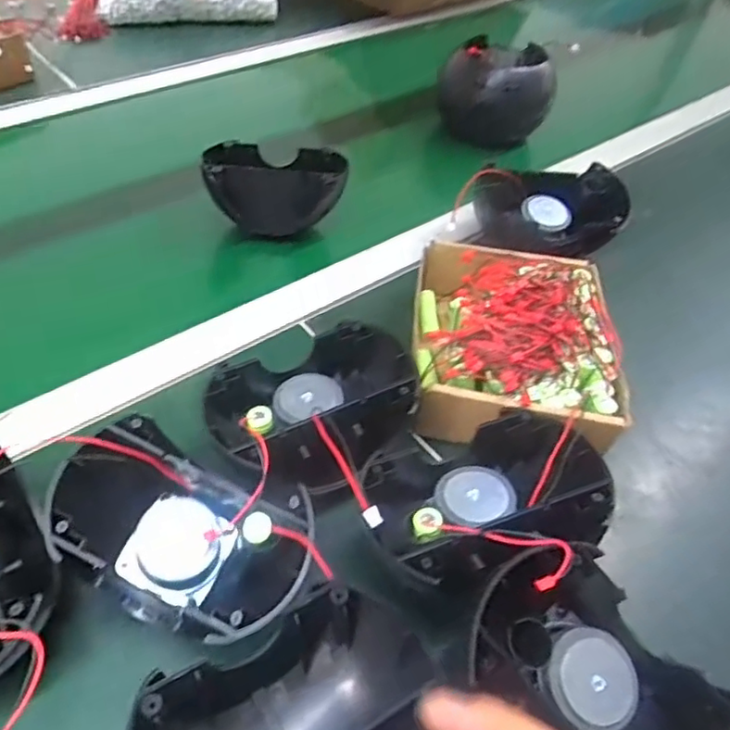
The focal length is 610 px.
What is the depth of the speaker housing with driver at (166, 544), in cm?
32.5
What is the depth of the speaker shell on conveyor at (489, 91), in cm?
73.5
